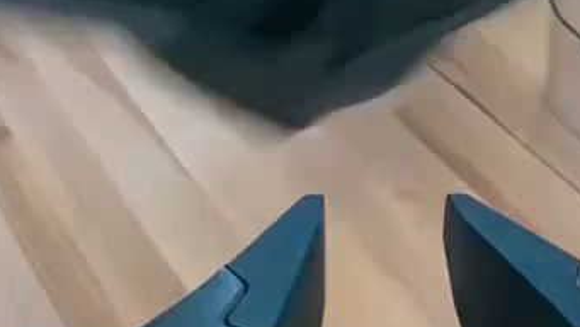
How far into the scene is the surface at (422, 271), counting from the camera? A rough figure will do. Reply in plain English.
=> 33 cm from the camera.
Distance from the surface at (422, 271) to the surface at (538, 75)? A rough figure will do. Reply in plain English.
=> I'd say 15 cm.
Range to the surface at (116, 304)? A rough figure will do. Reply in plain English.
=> About 37 cm from the camera.
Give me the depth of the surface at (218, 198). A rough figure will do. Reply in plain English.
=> Its depth is about 38 cm.
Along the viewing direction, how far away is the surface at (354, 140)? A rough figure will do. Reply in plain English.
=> Estimated at 37 cm.
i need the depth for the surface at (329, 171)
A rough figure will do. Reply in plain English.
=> The camera is 37 cm from the surface at (329, 171).
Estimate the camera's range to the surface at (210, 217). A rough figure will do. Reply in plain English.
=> It's 38 cm away.
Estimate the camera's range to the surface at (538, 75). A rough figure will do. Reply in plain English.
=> Maybe 35 cm.
